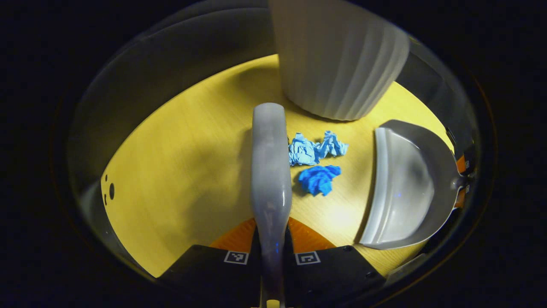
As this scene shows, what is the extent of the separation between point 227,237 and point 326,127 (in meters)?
0.225

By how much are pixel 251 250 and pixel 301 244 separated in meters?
0.039

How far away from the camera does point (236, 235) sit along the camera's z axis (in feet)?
0.326

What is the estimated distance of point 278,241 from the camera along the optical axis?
0.090m

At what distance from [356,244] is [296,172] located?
0.173m

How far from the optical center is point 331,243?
8.3 centimetres

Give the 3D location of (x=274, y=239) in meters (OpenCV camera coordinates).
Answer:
(0.001, 0.075, 0.090)

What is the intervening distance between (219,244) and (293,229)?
2.74 inches

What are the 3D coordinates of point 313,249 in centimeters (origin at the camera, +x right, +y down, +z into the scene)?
(3.1, 7.9, 7.8)

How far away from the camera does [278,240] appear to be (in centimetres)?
9.1

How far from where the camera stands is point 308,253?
0.070 m

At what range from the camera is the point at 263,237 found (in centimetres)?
9.2

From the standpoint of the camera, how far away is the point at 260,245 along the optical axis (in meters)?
0.091

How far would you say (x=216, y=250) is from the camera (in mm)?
67
